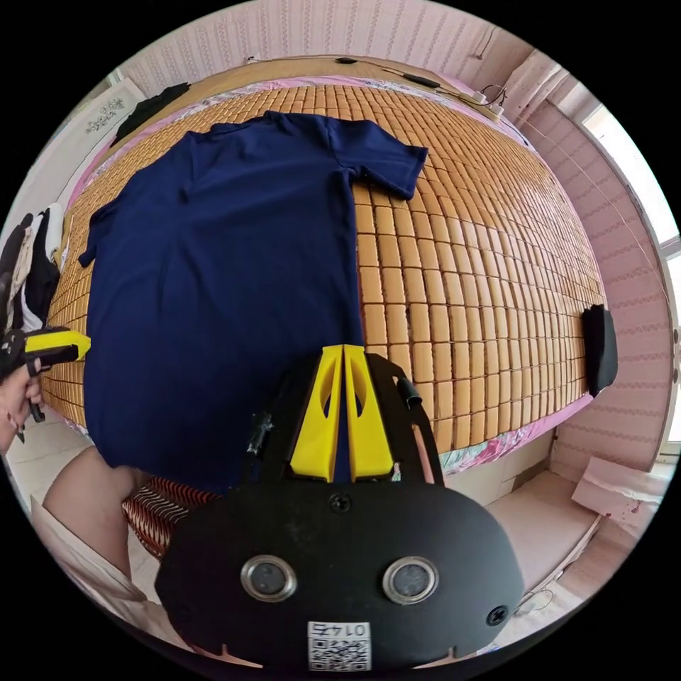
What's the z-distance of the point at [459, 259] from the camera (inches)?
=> I'd say 7.9 in.
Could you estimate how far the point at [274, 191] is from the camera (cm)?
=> 18.8 cm, roughly.
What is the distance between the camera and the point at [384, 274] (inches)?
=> It's about 7.6 in away.
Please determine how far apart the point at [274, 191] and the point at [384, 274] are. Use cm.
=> Somewhere around 16.8 cm.
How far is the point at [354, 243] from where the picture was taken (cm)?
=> Roughly 18.4 cm from the viewpoint.
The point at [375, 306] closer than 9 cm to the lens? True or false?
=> False
